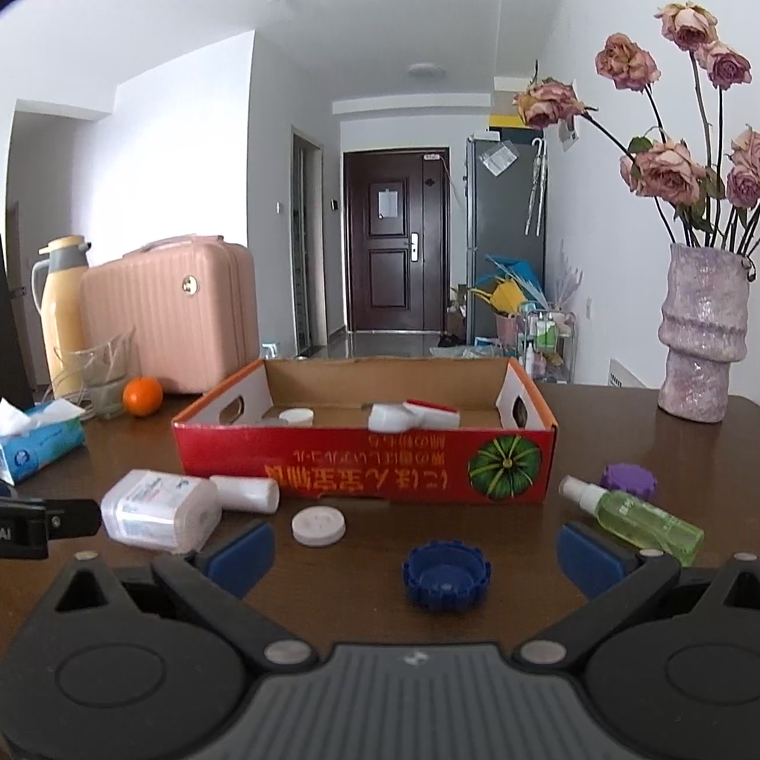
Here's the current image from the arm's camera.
Operator: To swap the blue cap seen at (446,576) and the vase, which way should someone at the camera slide the vase, left or right?
Robot: left
Operator: Turn the image upside down: which of the vase or the blue cap seen at (446,576) would now appear lower?
Robot: the vase
Operator: Would `dist(the vase) < dist(the blue cap seen at (446,576))` evaluate to true, with dist measured from the camera?
Robot: no
Operator: Held up at the same distance, which would hide a larger area of the wall behind it, the blue cap seen at (446,576) or the vase?
Robot: the vase
Operator: In a list sorted by increasing x-coordinate, would an object exactly at the image centre come before or after the vase?
Robot: before
Operator: Suppose the lens is sharp at the distance of the vase. Is the blue cap seen at (446,576) blurry from being in front of the focus or behind the focus?
Robot: in front of the focus
